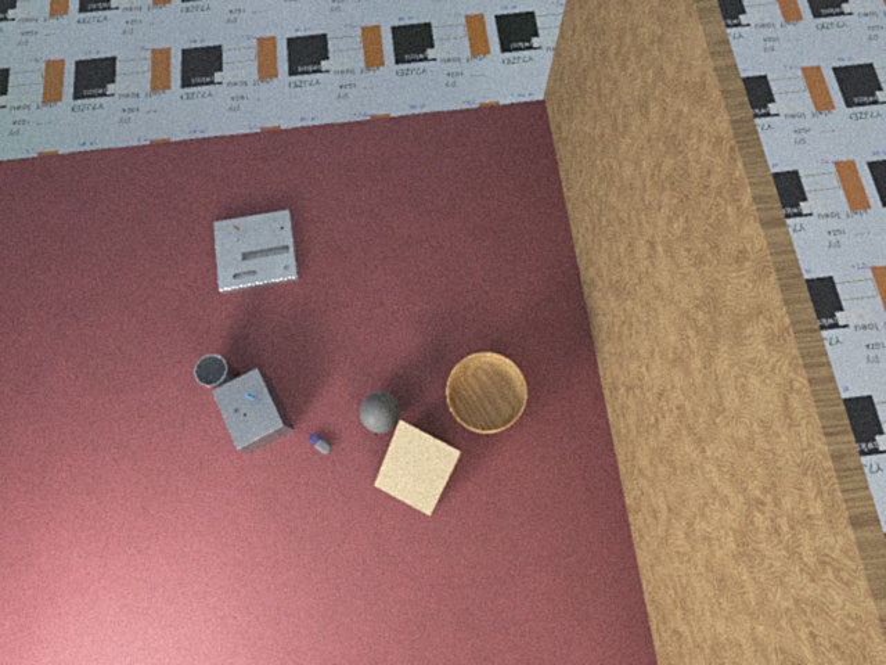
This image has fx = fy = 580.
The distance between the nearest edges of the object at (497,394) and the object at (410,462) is 0.037 m.
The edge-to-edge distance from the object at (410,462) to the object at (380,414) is 0.010 m.
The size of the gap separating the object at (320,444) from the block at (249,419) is 0.028 m.
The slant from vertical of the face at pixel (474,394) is 90 degrees.
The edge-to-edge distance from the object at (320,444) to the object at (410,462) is 0.085 m.
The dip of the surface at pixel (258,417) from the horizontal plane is 0 degrees.
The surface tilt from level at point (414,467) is 44 degrees.
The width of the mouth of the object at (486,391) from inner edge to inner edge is 0.114 m.
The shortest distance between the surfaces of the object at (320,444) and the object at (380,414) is 0.063 m.
